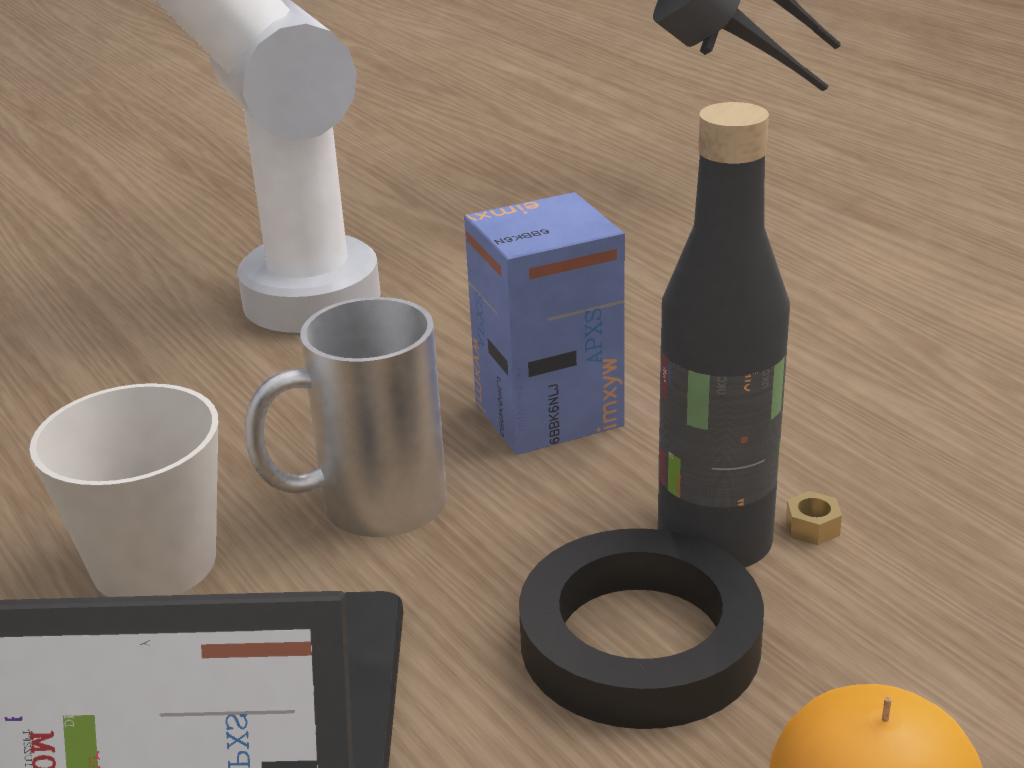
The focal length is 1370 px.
1. Which one's further back, pixel (884, 142) or the mug near (365, 417)?
pixel (884, 142)
2. If you measured straight from the nut near (813, 518) to pixel (342, 327) with a ruler, what would you get?
about 10.5 in
3. Say the depth of the cup near (143, 512).
about 25.7 in
4. Estimate the camera's range to the box near (547, 320).
about 29.7 in
5. I need the depth offset of pixel (230, 75) relative to the nut near (813, 518), please.
about 5.7 in
6. Depth to pixel (408, 415), please.
about 27.5 in
